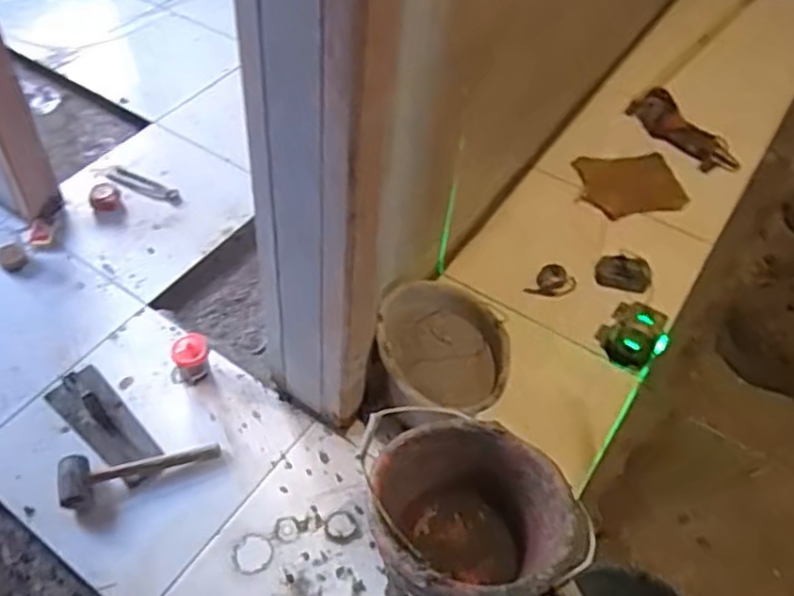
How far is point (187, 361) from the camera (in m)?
1.47
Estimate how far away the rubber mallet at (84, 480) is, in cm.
135.1
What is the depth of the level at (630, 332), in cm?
151.2
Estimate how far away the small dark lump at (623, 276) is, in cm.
165.8
